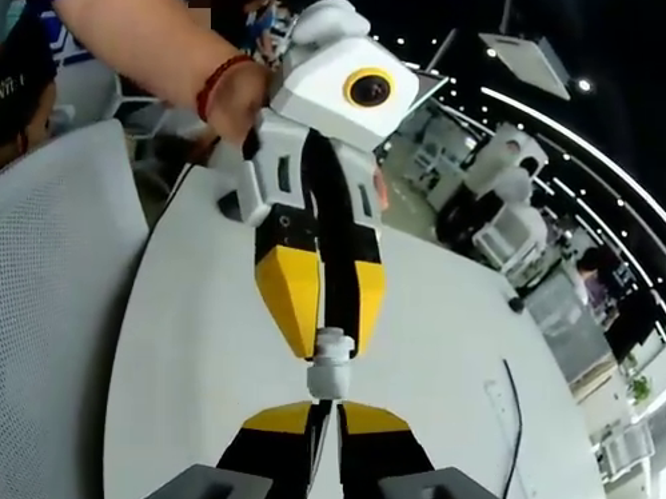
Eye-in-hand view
Query: In this picture, how far from the camera is the spot at pixel (353, 183) (cm)?
Result: 16.7 cm
Query: depth from camera for the spot at pixel (518, 106)
Use cm.
Result: 345.8 cm
Query: quick q: the spot at pixel (106, 208) farther from cam than the spot at pixel (447, 420)?
Result: No
Query: Is it the case that the spot at pixel (366, 176) is closer to the camera than the spot at pixel (474, 180)?
Result: Yes
Query: What's the depth of the spot at pixel (477, 206) in this frame (cm)?
Result: 290.7 cm
Query: I need the actual distance from the spot at pixel (353, 183) to the spot at pixel (366, 176), not the on-screen one. Use cm.
Result: 1.5 cm
Query: what's the real distance the spot at pixel (477, 206) to the spot at pixel (106, 208)
Use cm.
Result: 330.4 cm
